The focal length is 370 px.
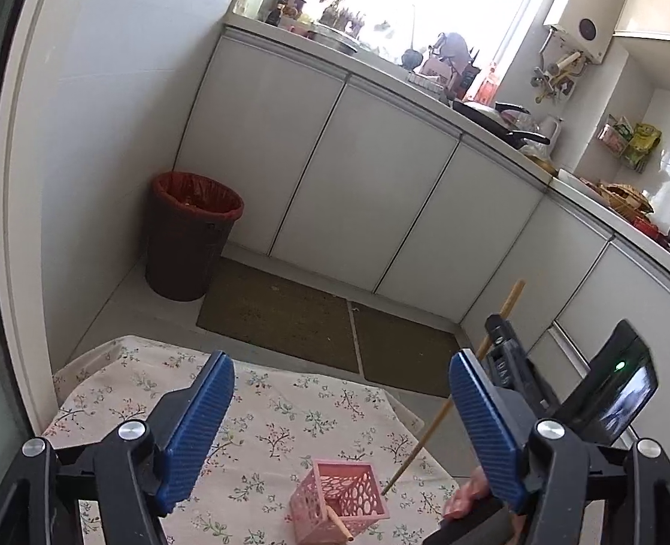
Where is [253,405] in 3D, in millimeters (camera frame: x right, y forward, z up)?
(-119, 507, -193)

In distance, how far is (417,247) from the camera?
127.5cm

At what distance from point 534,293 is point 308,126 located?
2.970ft

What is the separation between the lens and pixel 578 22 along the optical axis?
1156 millimetres

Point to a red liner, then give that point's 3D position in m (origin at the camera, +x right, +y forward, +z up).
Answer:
(211, 196), at (-0.373, 1.051, 0.226)

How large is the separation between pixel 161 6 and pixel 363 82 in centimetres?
64.7

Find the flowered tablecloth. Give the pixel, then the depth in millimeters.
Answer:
(255, 441), 460 millimeters

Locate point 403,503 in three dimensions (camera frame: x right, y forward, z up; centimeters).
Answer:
(9.9, 46.4, -34.2)

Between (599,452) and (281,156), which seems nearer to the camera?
(599,452)

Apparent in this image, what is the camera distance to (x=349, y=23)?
1.372 metres

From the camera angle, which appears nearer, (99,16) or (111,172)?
(99,16)

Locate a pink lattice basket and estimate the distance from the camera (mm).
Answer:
[345,495], 415 mm

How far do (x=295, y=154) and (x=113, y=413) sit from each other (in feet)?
2.925

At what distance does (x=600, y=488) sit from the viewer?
0.064 meters

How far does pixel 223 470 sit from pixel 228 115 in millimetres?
951

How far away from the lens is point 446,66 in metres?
1.377

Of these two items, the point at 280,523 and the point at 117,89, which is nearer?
the point at 280,523

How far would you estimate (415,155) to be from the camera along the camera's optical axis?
110.3 centimetres

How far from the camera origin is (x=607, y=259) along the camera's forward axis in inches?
33.44

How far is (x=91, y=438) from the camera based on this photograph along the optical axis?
34.8 centimetres
